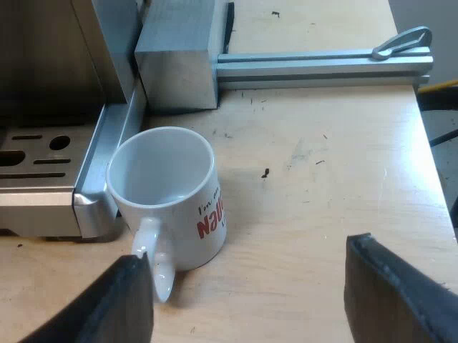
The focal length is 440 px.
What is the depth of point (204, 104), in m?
0.493
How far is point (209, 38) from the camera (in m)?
0.456
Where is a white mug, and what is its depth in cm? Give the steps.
Position in the image: (164, 187)
Edge pixels: (146, 131), (196, 266)
Size in the image = sqrt((196 - 146)^2 + (266 - 131)^2) = 144 px
Actual size ≈ 12.0 cm
Distance = focal length * actual size / size in the image = 440 * 12.0 / 144 = 36.7 cm
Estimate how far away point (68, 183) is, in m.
0.370
